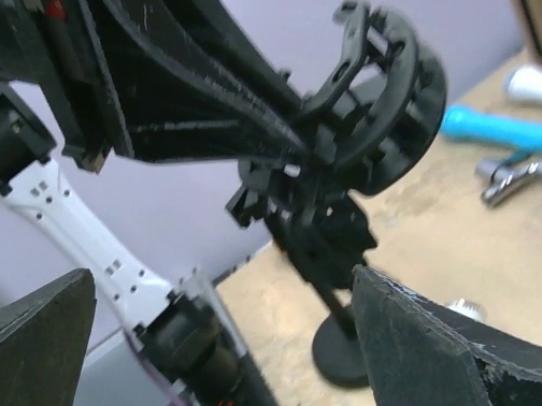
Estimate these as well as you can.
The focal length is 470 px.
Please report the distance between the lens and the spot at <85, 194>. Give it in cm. 71.5 cm.
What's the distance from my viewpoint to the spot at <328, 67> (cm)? It's about 79.5 cm away.
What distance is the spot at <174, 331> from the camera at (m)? Roughly 0.462 m from the viewpoint.
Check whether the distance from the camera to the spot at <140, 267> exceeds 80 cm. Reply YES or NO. NO
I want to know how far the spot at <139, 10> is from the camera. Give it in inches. Somewhere near 5.8 in.
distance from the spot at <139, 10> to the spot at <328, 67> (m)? 0.680 m
